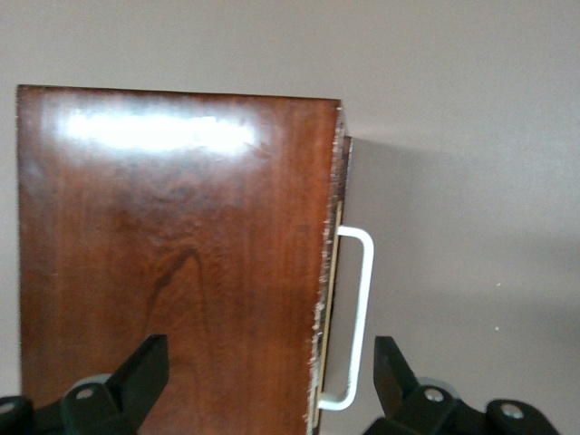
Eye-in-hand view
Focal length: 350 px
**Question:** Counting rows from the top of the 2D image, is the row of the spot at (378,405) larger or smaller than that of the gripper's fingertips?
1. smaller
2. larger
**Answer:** 2. larger

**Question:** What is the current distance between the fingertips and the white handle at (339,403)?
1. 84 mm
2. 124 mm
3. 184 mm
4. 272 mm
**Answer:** 3. 184 mm

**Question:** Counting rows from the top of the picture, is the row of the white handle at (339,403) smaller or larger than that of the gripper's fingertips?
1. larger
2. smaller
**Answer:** 1. larger

